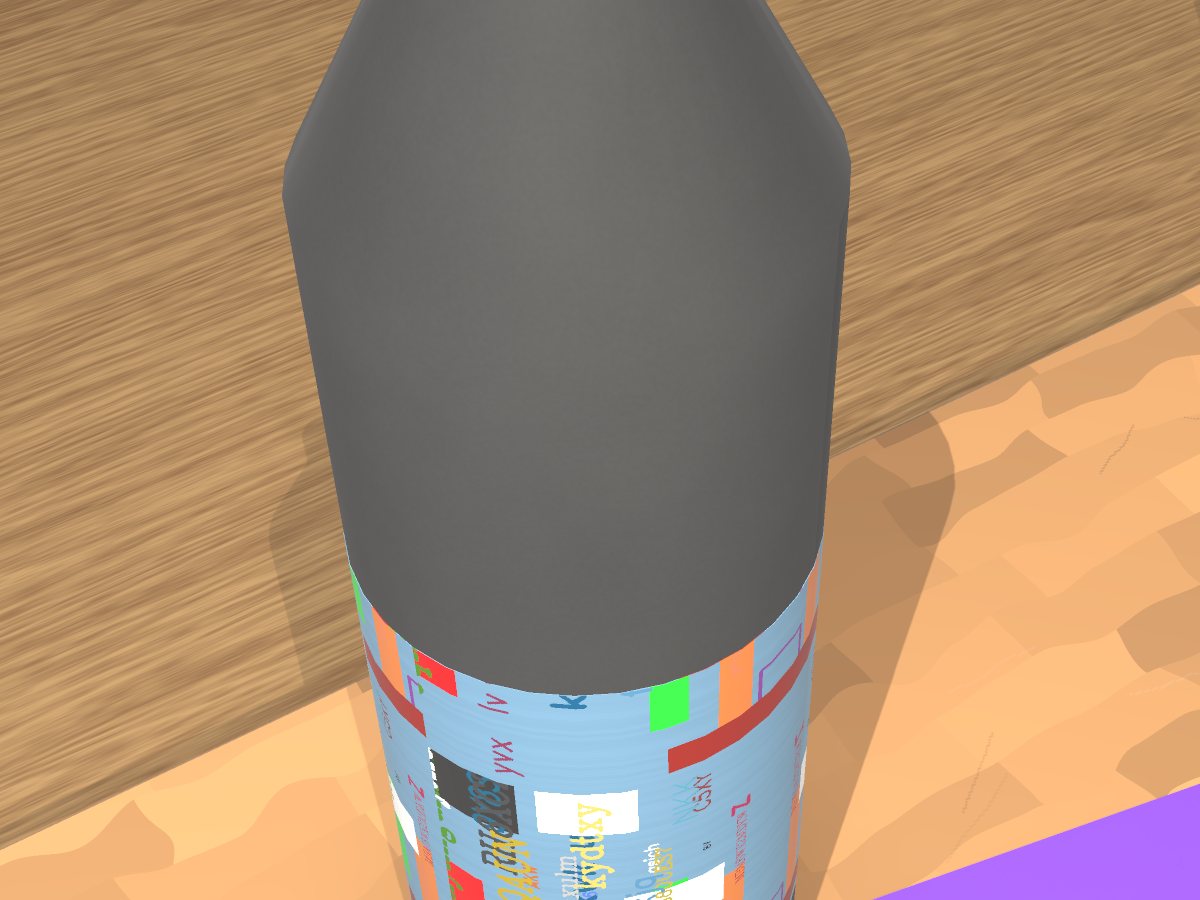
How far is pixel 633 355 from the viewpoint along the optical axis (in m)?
0.274

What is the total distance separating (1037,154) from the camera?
185.1cm

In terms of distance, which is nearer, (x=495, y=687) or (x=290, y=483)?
(x=495, y=687)

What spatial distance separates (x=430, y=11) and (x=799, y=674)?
6.04 inches

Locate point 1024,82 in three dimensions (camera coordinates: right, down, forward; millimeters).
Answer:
(420, -363, 1932)

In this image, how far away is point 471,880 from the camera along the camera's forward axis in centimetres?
38.2

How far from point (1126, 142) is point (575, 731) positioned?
64.66 inches

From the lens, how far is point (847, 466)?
0.578 meters

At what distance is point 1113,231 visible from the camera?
176.8 cm

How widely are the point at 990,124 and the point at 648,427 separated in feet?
5.487

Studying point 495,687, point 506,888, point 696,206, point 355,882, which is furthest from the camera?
point 355,882

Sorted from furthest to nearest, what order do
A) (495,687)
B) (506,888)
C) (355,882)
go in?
1. (355,882)
2. (506,888)
3. (495,687)

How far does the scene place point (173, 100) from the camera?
6.407ft

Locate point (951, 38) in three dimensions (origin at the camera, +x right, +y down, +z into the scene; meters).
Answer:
(0.358, -0.419, 1.989)

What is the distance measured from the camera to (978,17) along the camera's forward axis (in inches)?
79.28

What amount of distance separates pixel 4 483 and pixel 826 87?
87.9 cm

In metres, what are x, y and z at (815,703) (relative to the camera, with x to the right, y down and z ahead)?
(0.057, 0.067, 0.518)

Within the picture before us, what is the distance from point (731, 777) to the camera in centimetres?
35.9

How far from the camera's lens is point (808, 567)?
343 millimetres

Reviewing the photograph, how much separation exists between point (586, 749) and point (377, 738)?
18.6cm

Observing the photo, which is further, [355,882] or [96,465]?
[96,465]

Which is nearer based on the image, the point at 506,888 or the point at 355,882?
the point at 506,888
